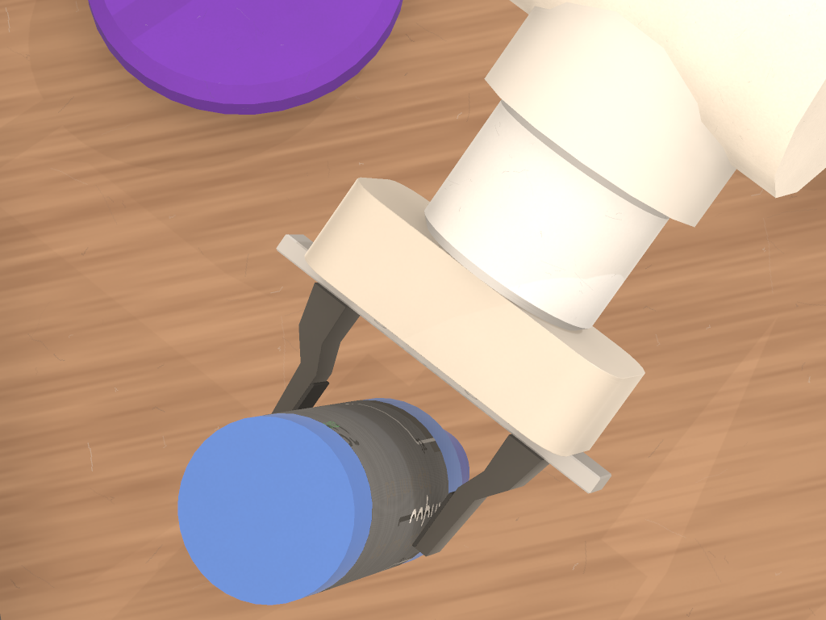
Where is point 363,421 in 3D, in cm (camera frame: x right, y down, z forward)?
(-1.4, 3.2, 81.3)

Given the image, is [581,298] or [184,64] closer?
[581,298]

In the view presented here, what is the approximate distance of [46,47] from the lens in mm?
1028

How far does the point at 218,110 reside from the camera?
3.315 feet

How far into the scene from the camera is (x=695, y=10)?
0.764m

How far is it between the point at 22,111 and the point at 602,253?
29.6 centimetres

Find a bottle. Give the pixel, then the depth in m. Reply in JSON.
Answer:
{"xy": [314, 496], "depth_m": 0.771}

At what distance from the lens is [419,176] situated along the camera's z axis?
100.8cm

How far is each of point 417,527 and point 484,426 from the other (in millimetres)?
147

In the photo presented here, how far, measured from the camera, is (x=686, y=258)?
3.265 ft

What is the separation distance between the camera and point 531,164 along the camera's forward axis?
0.795 metres

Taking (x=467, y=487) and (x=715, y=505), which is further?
(x=715, y=505)

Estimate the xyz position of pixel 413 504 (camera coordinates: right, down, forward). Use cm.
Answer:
(0.0, 5.6, 81.7)

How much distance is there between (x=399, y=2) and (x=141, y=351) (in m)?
0.159

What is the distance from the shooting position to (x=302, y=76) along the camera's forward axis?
1.004m

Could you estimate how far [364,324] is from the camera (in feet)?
3.232

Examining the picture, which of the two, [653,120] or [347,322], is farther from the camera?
[347,322]

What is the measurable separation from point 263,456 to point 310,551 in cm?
2.9
